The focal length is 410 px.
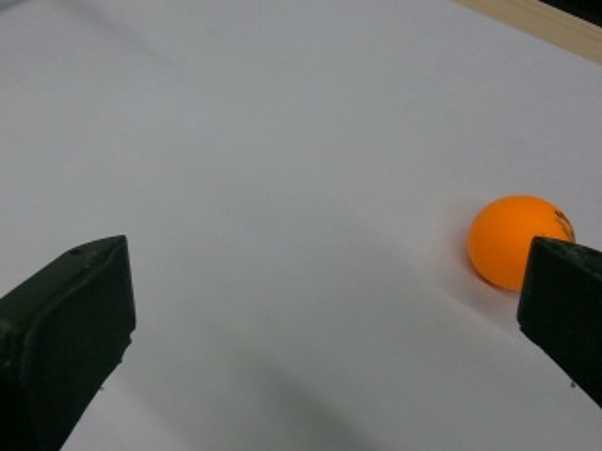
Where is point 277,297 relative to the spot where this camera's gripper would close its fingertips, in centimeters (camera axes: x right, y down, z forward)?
(-1.6, 2.2, 6.0)

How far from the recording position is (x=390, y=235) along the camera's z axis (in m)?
0.19

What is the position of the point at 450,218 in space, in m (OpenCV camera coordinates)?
(0.073, -0.003, 0.200)

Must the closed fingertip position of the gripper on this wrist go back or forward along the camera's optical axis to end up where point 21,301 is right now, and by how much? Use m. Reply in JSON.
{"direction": "back", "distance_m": 0.051}

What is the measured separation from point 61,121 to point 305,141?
12.9cm

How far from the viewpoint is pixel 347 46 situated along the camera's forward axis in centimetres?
26.1

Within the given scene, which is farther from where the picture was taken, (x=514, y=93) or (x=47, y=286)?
(x=514, y=93)

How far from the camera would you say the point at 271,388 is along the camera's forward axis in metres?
0.15

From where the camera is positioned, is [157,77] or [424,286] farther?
[157,77]

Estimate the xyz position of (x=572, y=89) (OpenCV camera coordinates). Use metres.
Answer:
(0.170, -0.085, 0.258)

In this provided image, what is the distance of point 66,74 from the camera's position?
228 mm

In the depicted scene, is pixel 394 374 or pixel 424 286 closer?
pixel 394 374

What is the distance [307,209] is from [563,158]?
14.7 centimetres

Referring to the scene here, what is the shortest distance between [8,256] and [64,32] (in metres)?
0.15

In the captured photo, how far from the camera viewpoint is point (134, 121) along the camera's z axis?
215 mm

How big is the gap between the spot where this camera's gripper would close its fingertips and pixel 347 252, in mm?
75

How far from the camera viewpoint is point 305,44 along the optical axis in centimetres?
25.9

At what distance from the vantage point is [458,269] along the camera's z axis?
18.6 cm

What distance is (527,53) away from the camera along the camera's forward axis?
0.893ft

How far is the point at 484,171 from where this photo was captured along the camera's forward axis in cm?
21.7

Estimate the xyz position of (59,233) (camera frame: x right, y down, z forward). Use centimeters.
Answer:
(-10.8, 0.4, 17.8)

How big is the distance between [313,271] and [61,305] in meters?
0.13

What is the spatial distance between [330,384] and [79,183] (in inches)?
5.79

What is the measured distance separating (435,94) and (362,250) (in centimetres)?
11.8

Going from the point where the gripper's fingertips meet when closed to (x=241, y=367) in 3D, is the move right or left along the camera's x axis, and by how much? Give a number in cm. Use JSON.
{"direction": "left", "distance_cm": 2.9}

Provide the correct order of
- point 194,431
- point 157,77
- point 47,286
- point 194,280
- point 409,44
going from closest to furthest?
point 47,286 → point 194,431 → point 194,280 → point 157,77 → point 409,44

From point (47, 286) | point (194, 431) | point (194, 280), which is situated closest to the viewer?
point (47, 286)
